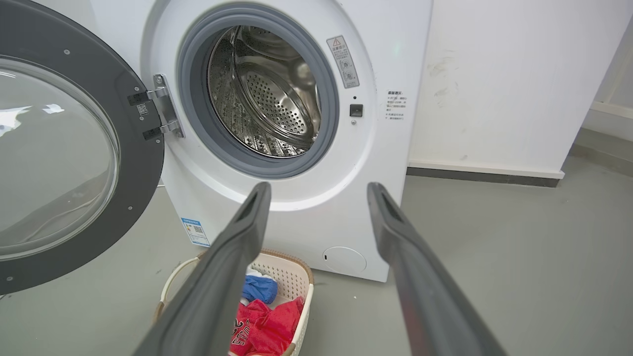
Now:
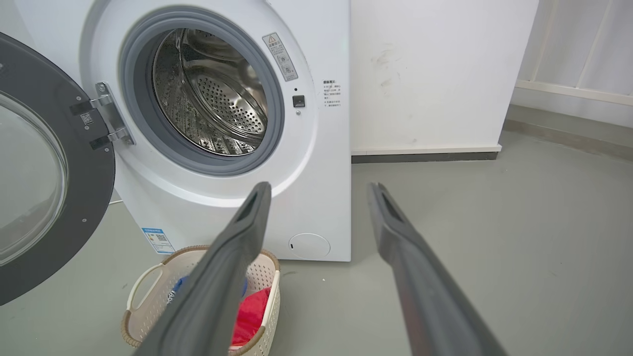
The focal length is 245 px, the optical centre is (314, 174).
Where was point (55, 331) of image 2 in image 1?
[91, 306]
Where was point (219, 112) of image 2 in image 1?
[264, 110]
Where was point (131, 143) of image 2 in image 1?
[181, 136]
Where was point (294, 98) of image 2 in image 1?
[352, 106]
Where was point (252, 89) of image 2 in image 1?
[300, 90]
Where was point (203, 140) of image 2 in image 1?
[246, 137]
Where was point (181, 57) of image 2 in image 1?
[233, 53]
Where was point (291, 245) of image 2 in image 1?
[324, 256]
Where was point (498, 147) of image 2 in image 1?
[561, 174]
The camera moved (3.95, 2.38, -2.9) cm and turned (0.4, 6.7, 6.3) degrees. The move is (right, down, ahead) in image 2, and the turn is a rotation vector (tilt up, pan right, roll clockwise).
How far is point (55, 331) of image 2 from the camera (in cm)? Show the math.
In image 1: (91, 306)
Lens distortion: too large to triangulate
Estimated depth: about 60.4 cm
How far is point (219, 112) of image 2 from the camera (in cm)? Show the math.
In image 1: (264, 110)
Lens distortion: small
Corrected for the turn = (264, 110) rotated by (-0.4, -6.7, -6.3) degrees = (227, 117)
Disparity in x = 227 - 219 = 8 px, too small to triangulate
Estimated depth: about 88.0 cm
